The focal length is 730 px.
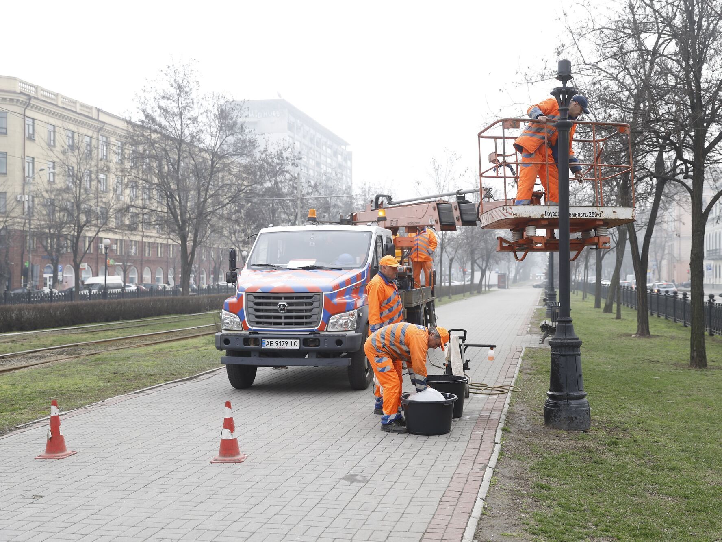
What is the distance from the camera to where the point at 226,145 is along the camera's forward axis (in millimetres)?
37317

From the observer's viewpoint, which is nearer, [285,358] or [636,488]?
[636,488]

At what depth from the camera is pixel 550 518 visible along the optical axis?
5071 millimetres

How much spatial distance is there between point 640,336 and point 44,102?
178 feet

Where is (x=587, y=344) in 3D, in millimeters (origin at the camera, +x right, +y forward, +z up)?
(5482, 17638, -1768)

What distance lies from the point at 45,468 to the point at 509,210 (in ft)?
17.2

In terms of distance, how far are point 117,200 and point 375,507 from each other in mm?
41410

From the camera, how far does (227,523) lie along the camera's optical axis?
4.99 m

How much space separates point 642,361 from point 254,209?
29561mm

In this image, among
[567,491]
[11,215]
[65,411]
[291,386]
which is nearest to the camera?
[567,491]

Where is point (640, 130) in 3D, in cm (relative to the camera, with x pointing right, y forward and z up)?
(470, 1223, 236)

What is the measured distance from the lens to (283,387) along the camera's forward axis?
450 inches

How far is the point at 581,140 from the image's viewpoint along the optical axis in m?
9.12

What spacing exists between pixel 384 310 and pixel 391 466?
274cm

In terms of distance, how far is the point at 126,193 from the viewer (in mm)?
62714

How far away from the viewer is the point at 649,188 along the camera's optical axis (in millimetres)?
18309

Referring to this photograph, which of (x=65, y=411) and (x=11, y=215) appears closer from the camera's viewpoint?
(x=65, y=411)

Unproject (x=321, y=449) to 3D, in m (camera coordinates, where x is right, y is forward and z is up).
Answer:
(-0.39, 7.15, -1.73)

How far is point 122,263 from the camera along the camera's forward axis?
68599mm

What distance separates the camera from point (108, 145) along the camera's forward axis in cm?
4768

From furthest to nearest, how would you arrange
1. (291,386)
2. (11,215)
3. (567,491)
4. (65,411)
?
(11,215) → (291,386) → (65,411) → (567,491)

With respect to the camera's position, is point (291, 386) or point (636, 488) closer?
point (636, 488)

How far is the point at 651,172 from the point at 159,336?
14.2 metres
